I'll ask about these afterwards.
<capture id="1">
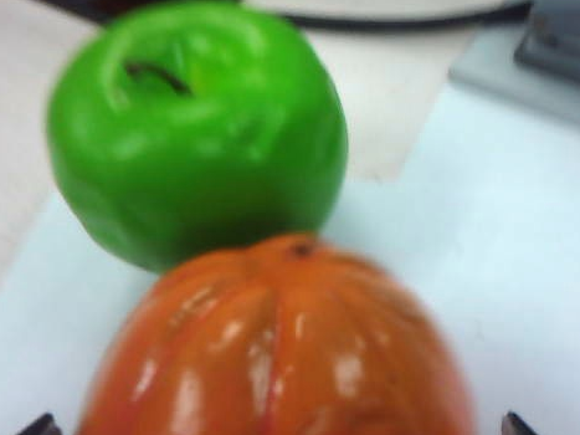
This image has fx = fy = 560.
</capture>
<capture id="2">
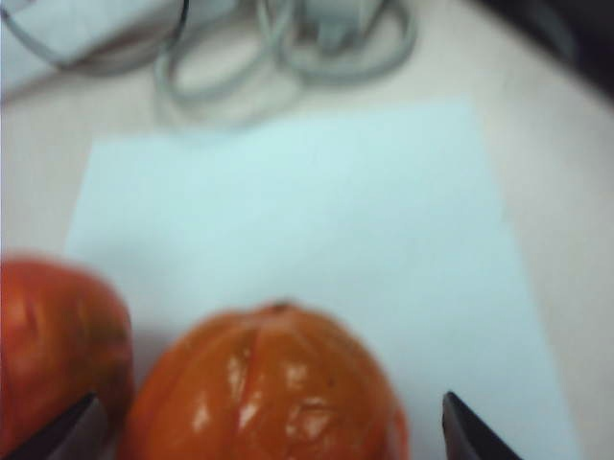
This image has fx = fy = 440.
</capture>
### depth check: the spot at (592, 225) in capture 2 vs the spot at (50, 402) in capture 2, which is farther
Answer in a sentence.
It's the spot at (592, 225) in capture 2.

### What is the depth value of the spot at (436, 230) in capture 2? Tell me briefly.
Roughly 0.198 m from the viewpoint.

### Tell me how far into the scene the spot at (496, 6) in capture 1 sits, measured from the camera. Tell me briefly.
Approximately 0.231 m.

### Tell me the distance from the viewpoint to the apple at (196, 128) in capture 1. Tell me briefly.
0.135 m.

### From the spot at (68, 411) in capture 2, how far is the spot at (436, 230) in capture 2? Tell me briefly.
Roughly 0.157 m in a straight line.

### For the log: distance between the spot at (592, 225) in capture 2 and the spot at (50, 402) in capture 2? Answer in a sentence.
It comes to 0.213 m.

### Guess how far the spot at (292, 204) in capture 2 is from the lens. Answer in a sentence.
It's roughly 0.213 m from the lens.

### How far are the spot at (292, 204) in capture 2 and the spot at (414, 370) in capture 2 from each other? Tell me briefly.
Around 0.094 m.

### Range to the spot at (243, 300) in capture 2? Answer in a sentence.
It's roughly 0.190 m from the lens.

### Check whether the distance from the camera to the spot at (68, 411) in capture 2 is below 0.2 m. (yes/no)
yes

